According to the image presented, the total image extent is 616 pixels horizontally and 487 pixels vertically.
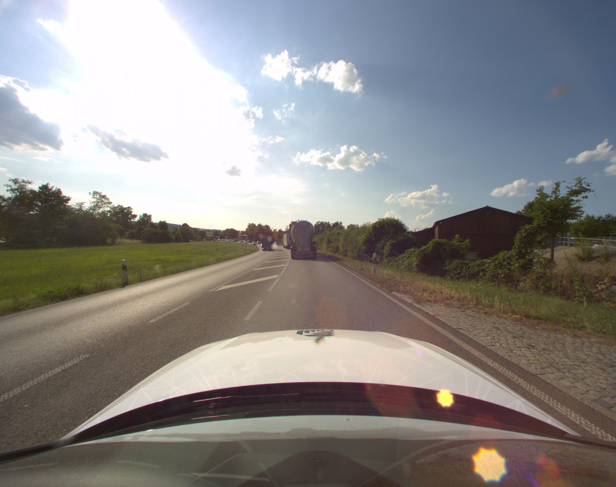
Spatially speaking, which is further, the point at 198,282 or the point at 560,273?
the point at 198,282

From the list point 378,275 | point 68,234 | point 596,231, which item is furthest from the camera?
point 68,234

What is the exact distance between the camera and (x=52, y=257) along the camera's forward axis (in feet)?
89.7

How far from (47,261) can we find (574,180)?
38.7 meters

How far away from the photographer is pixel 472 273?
9.35m

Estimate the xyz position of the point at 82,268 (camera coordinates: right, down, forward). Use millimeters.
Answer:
(-16676, 1904, 16729)

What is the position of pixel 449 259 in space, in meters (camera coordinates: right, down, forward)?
(6.17, 0.75, 10.39)

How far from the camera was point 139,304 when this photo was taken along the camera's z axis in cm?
607

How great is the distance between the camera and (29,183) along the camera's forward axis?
148ft

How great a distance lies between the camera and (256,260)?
21.7m

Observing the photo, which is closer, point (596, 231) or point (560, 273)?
point (560, 273)

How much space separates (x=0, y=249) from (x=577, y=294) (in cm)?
5932

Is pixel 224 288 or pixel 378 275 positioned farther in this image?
pixel 378 275

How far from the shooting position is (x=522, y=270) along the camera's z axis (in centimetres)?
769

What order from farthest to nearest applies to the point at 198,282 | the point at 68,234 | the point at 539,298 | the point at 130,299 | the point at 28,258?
the point at 68,234 → the point at 28,258 → the point at 198,282 → the point at 130,299 → the point at 539,298

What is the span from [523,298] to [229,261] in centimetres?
1990

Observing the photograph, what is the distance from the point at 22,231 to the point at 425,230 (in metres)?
79.3

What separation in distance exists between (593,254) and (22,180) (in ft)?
276

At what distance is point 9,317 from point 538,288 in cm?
1396

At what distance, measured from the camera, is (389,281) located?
27.3 ft

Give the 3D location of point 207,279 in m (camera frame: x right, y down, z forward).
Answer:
(-4.65, 1.64, 10.21)

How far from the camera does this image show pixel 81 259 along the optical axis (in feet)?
85.2

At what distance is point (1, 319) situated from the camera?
5109mm
